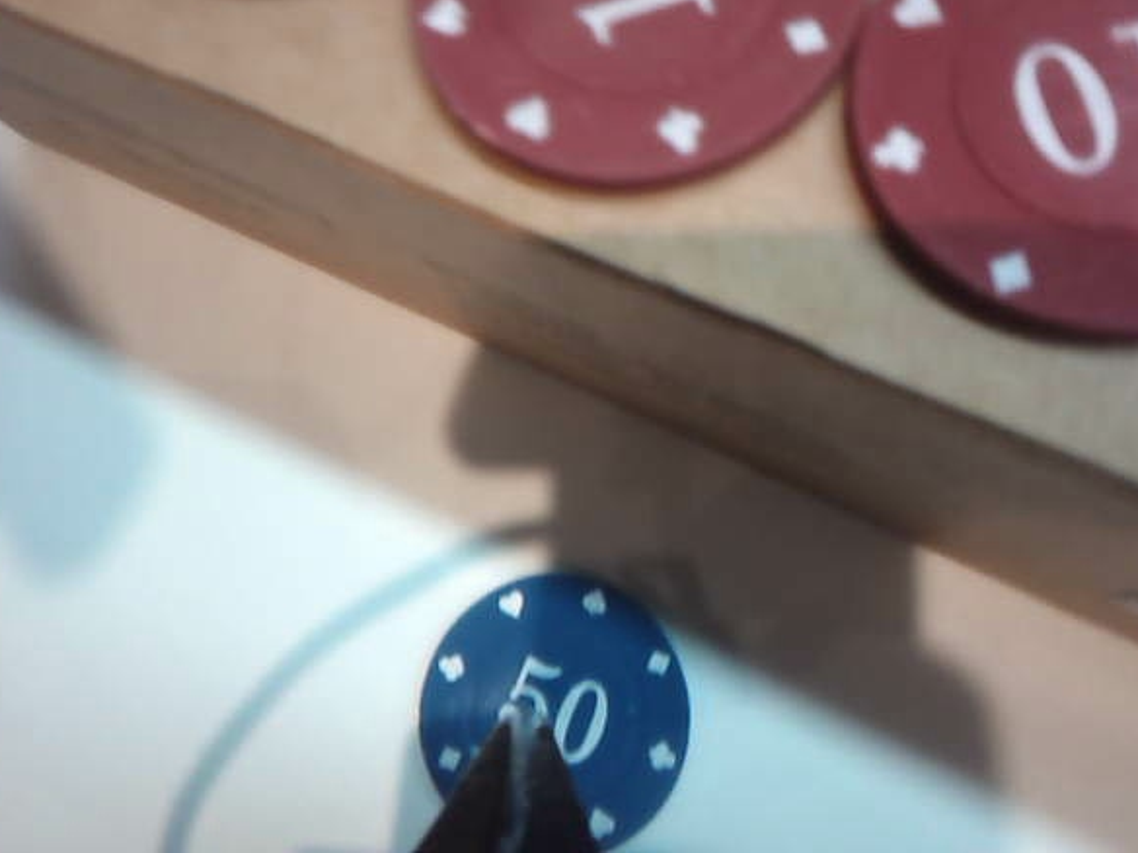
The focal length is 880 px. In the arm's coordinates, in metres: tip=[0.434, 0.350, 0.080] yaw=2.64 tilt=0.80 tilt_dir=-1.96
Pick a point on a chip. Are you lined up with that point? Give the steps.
Chip: pixel (618, 53)
Where the gripper would land if lowered straight down: (572, 695)
Offset right in the image ≈ 0.013 m
Offset up in the image ≈ 0.057 m
Image right, in the arm's axes = (cos(yaw), sin(yaw)) = (cos(2.64), sin(2.64)) = (-0.877, 0.481)
Image up, in the arm's axes = (-sin(yaw), cos(yaw)) = (-0.481, -0.877)
Move = offset right × image right + offset up × image up = 0.013 × (-0.877, 0.481) + 0.057 × (-0.481, -0.877) = (-0.039, -0.044) m
Target = tip + move = (0.434, 0.350) + (-0.039, -0.044) = (0.395, 0.306) m
Length of the move = √((-0.039)² + (-0.044)²) = 0.059 m
Lined up (within 0.02 m)? 0.059 ≥ 0.02, so no
